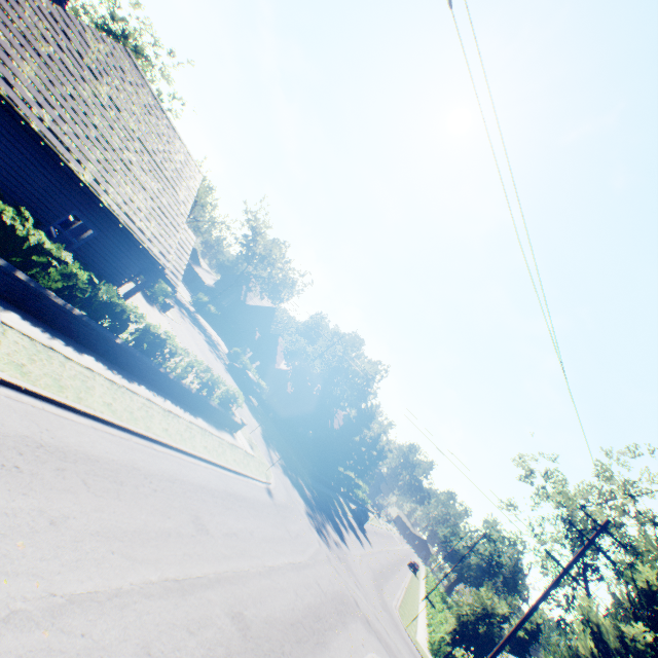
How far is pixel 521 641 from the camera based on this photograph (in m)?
59.5

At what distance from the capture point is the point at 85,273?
10.5m

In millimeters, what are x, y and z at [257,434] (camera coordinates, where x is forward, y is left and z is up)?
(25641, 5569, -8213)

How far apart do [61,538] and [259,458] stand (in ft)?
51.7

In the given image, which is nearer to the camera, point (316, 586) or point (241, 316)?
point (316, 586)

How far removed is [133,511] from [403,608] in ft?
97.1

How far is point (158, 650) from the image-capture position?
5.72 metres

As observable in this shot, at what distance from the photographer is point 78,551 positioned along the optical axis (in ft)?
18.7

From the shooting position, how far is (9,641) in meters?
4.07

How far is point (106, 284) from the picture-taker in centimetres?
1142

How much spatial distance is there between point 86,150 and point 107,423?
8928 millimetres

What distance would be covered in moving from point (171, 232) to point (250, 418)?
17.4m

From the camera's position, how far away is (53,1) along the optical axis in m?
34.2

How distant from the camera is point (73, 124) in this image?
10555mm

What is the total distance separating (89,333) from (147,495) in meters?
5.79

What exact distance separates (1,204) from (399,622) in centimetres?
3071

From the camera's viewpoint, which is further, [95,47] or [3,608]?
[95,47]

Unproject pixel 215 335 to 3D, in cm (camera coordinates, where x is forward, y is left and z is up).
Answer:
(4928, 1702, -100)

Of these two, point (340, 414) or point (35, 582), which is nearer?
point (35, 582)

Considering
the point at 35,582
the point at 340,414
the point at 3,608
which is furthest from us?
the point at 340,414

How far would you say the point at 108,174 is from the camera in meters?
11.7

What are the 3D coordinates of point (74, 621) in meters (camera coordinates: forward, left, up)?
(4.87, 3.77, -4.33)

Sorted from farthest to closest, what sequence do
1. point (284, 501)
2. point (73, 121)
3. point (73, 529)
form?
point (284, 501) → point (73, 121) → point (73, 529)
